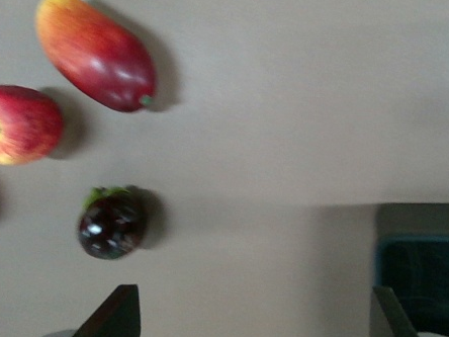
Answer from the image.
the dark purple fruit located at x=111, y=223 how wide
Somewhere near 5.8 cm.
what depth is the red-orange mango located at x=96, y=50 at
Somewhere near 30.6 cm.
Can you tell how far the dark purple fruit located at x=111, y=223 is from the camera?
Roughly 33.9 cm.
